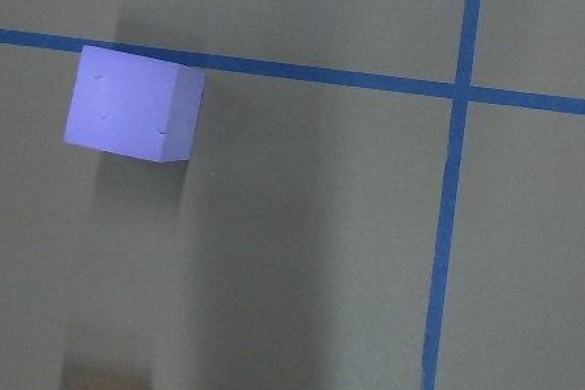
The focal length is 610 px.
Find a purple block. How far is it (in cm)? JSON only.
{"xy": [136, 104], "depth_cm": 36.3}
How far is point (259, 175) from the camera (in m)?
0.415
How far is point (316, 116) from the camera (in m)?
0.415
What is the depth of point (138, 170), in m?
0.422
